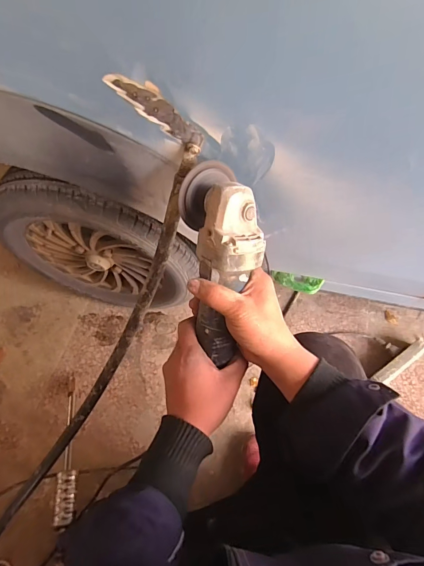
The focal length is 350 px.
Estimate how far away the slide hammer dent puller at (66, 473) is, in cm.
81.7
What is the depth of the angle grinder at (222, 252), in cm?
41.6
